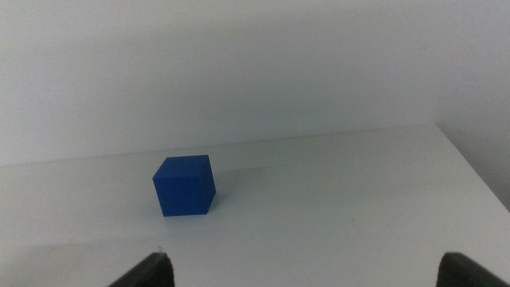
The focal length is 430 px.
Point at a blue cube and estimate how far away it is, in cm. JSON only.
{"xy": [183, 181], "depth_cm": 46.4}
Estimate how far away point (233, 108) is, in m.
0.648
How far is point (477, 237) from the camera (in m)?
0.411
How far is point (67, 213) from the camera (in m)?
0.515
